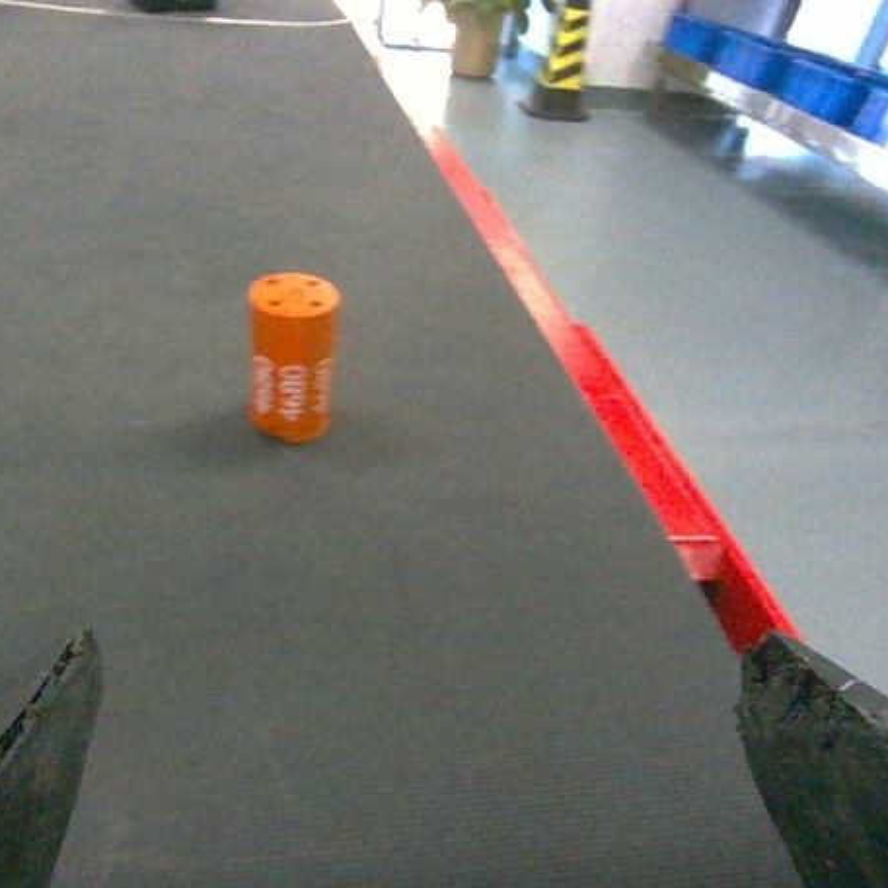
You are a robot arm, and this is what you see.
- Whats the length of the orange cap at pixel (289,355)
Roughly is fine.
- approximately 4 inches
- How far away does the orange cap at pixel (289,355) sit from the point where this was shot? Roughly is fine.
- approximately 16 inches
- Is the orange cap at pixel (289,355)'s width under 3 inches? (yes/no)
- yes
